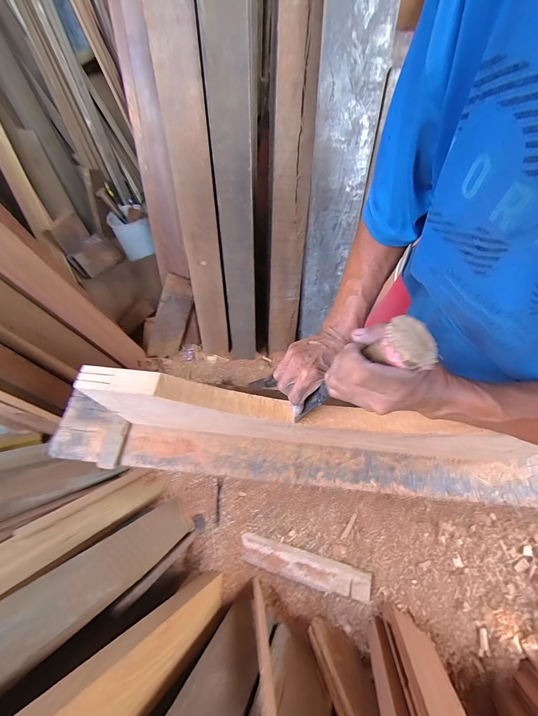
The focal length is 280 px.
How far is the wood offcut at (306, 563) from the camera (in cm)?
75.7
